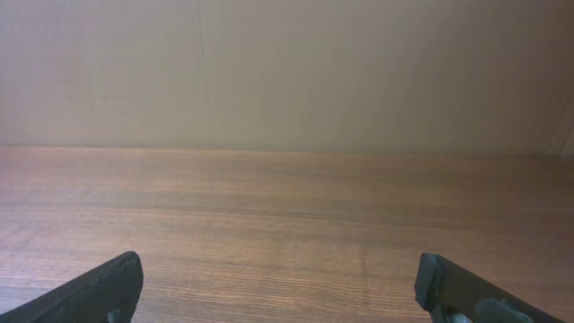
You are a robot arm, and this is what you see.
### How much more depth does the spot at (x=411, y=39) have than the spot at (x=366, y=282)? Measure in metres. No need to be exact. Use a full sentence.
Along the viewing axis, the spot at (x=411, y=39) lies beyond the spot at (x=366, y=282) by 0.21 m.

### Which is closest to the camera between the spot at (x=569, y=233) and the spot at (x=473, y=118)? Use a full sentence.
In the comparison between the spot at (x=569, y=233) and the spot at (x=473, y=118), the closer to the camera is the spot at (x=569, y=233).

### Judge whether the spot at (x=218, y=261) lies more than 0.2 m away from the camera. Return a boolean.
true

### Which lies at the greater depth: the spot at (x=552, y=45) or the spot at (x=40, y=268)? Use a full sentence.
Of the spot at (x=552, y=45) and the spot at (x=40, y=268), the one with the larger depth is the spot at (x=552, y=45).

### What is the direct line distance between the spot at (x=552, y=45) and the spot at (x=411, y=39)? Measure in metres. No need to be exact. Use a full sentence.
The real-world distance between the spot at (x=552, y=45) and the spot at (x=411, y=39) is approximately 0.24 m.

